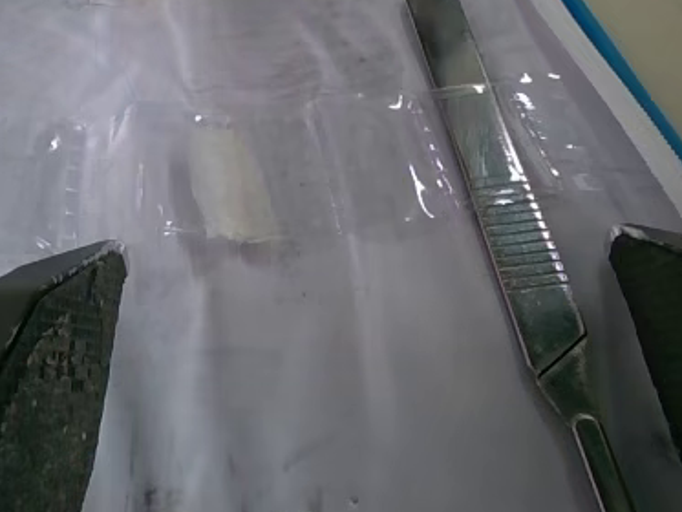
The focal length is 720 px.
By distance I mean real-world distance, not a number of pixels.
Question: Please estimate how far the spot at pixel <6, 147> lies from the spot at pixel <350, 183>.
Answer: 5.9 cm

Question: From this vantage point, how far off is the spot at pixel <244, 319>?
Answer: 10.4 cm

Question: Say the depth of the spot at pixel <6, 147>.
Answer: 12.0 cm

Question: Please report the distance between the lens and the spot at pixel <388, 408>.
Answer: 9.6 cm

Question: What's the distance to the spot at pixel <350, 183> from the camera position?
Answer: 11.5 cm

Question: What's the depth to the spot at pixel <132, 130>?
Answer: 12.2 cm

Question: the depth at the spot at pixel <412, 81>?
Answer: 12.7 cm

Question: How much distance separates the camera from the spot at pixel <30, 94>?
Answer: 12.7 cm

